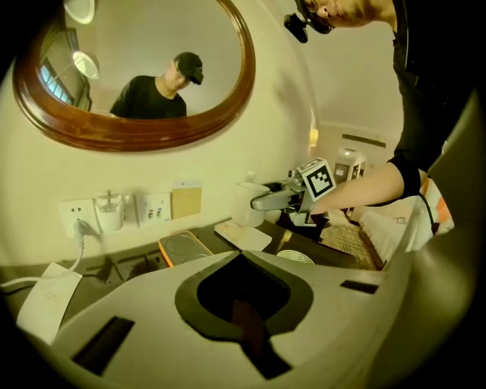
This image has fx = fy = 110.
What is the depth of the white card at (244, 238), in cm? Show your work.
Physical size ≈ 18.3 cm
Opposite edges: (215, 227), (266, 246)
Size in the image = √((266 − 215)² + (246 − 227)²) = 54 px
Distance = focal length × physical size / size in the image = 110 × 18.3 / 54 = 37.3 cm
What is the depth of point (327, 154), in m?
3.223
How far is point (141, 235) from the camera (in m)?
0.242
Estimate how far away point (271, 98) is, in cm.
54.6
